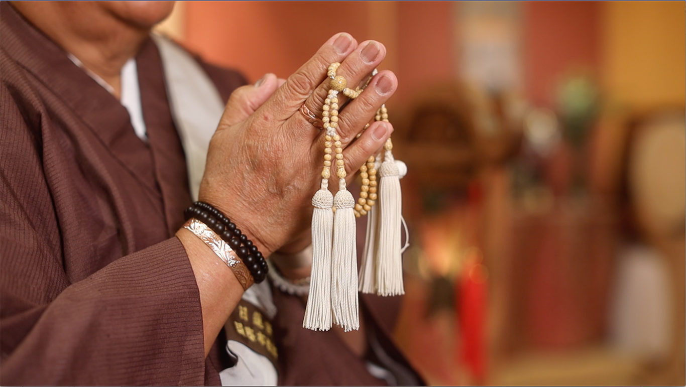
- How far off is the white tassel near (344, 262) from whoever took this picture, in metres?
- I'd estimate 0.548 metres.
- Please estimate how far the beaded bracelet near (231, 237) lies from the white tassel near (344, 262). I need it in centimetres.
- Close to 9.4 centimetres.
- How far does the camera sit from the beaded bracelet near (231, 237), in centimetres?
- I'd estimate 57.4 centimetres.
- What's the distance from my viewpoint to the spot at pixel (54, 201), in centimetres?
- Maybe 58.7 centimetres.
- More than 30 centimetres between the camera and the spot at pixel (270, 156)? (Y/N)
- Y
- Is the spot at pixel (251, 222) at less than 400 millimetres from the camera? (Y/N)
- N
